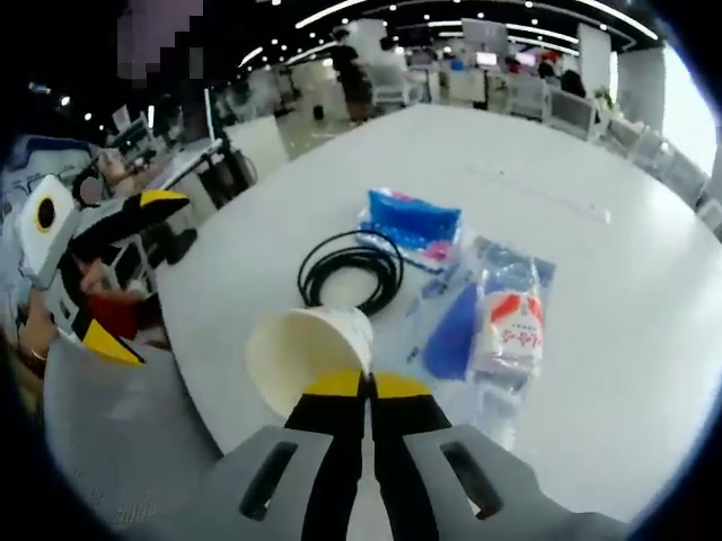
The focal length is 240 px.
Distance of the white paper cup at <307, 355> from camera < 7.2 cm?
no
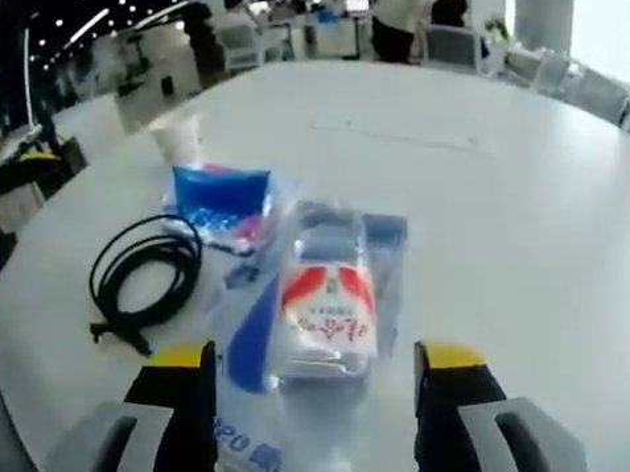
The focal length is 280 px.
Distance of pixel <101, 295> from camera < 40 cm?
yes
